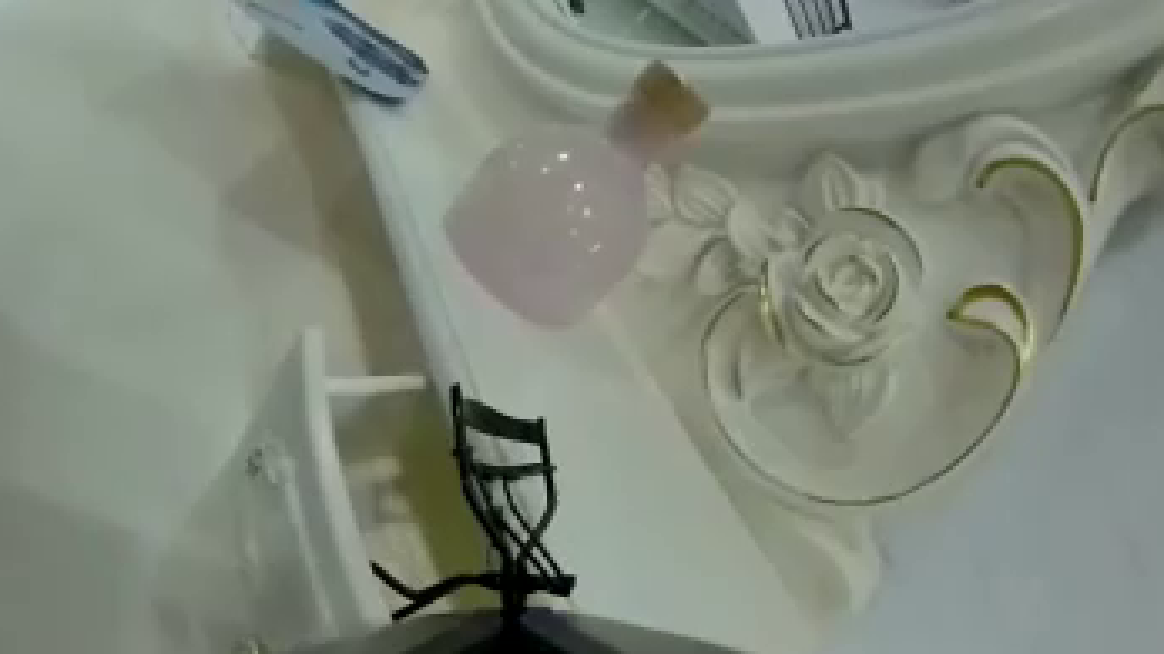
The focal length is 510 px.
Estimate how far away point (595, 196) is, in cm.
18.5
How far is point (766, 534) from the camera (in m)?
0.206
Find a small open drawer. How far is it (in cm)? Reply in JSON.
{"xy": [310, 481], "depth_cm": 12.0}
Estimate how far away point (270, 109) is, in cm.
35.5
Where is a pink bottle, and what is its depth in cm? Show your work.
Pixel: (545, 216)
Endpoints: (530, 131), (641, 242)
Span in the image = sqrt((641 - 530)^2 + (242 - 131)^2) = 157 px
Physical span: about 6.3 cm
Depth = focal length * physical span / span in the image = 510 * 6.3 / 157 = 20.5 cm
